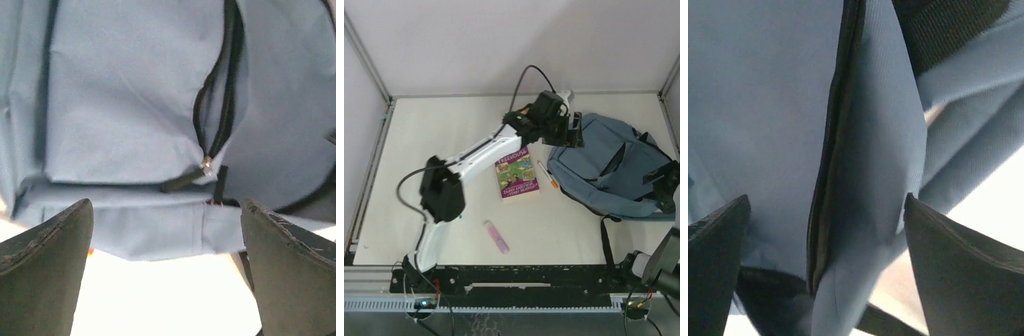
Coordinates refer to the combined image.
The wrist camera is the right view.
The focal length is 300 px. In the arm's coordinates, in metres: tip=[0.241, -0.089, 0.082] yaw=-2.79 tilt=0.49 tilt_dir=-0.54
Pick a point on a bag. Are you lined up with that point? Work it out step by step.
Bag: pixel (740, 105)
Spot straight below the gripper: (827, 199)
Gap right in the picture ≈ -0.081 m
Gap up in the picture ≈ 0.023 m
Picture right, in the arm's axes = (cos(yaw), sin(yaw)) = (cos(-2.79), sin(-2.79)) = (-0.939, -0.344)
Picture up, in the arm's axes = (-sin(yaw), cos(yaw)) = (0.344, -0.939)
Move = gap right * picture right + gap up * picture up = -0.081 * (-0.939, -0.344) + 0.023 * (0.344, -0.939) = (0.084, 0.006) m
Target = tip + move = (0.241, -0.089) + (0.084, 0.006) = (0.325, -0.083) m
Distance to move = sqrt(0.084^2 + 0.006^2) = 0.084 m
Lined up (within 0.02 m)? 0.084 >= 0.02, so no
